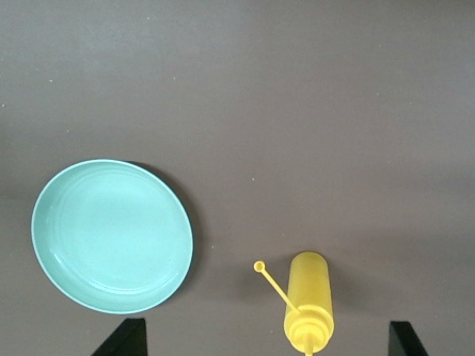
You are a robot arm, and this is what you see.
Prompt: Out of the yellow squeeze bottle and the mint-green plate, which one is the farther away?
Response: mint-green plate

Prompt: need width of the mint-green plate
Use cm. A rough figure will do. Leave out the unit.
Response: 20

